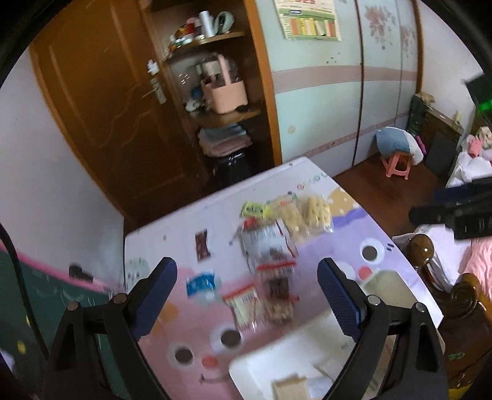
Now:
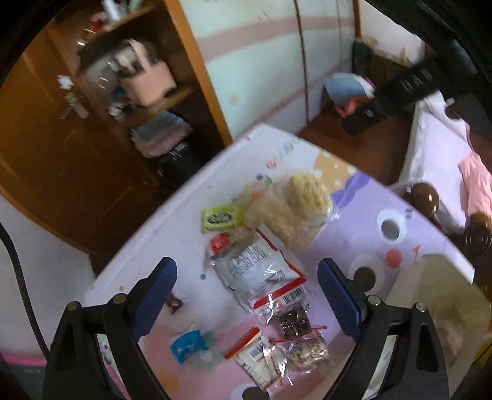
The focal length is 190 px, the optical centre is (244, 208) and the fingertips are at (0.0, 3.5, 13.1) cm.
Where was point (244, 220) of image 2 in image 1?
[269, 215]
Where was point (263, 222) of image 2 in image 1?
[281, 218]
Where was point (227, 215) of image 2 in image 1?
[260, 210]
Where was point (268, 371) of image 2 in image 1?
[249, 316]
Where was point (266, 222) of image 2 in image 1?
[282, 219]
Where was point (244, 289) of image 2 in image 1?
[255, 252]
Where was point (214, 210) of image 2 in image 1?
[253, 204]
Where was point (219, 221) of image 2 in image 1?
[253, 211]
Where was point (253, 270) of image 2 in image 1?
[265, 242]
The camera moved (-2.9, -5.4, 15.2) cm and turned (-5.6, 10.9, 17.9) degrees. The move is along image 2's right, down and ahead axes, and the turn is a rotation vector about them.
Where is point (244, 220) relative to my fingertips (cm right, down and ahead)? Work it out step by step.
In image 1: (269, 215)
Lens distortion: small
With the camera's turn undone = (269, 215) rotated by (5.6, -10.9, -17.9) degrees = (231, 194)
Shift in y = 194 - 220 = -26 px
Pixels from centre = 194 - 208 = -14 px
Depth = (focal length · move down - pixels from centre · move ahead) / shift = (190 · (-5.4) - (-14) · 15.2) / (-26) = (-1026 - (-212.8)) / (-26) = -813.2 / (-26) = 31.3 cm
Right of the camera ≈ -0.2 cm
Down from the camera ≈ 2.0 cm
From the fingertips = (right, down, depth) - fingertips = (-0.2, 2.0, 31.3) - (0.0, 3.5, 13.1) = (-0.2, -1.5, 18.2) cm
Between the fingers? no
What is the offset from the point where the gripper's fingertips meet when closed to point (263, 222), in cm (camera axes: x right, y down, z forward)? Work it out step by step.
In image 1: (281, 218)
Lens distortion: small
With the camera's turn undone = (281, 218) rotated by (5.6, -10.9, -17.9) degrees = (243, 194)
Shift in y = 194 - 222 = -28 px
Pixels from centre = 194 - 208 = -14 px
Depth = (focal length · move down - pixels from centre · move ahead) / shift = (190 · (-5.4) - (-14) · 15.2) / (-28) = (-1026 - (-212.8)) / (-28) = -813.2 / (-28) = 29.0 cm
Right of the camera = (x - centre x) · depth / focal length = (263 - 244) · 29.0 / 190 = 2.9 cm
Down from the camera = (y - centre y) · depth / focal length = (222 - 208) · 29.0 / 190 = 2.1 cm
From the fingertips = (right, down, depth) - fingertips = (2.9, 2.1, 29.0) - (0.0, 3.5, 13.1) = (2.9, -1.4, 15.9) cm
Between the fingers? no
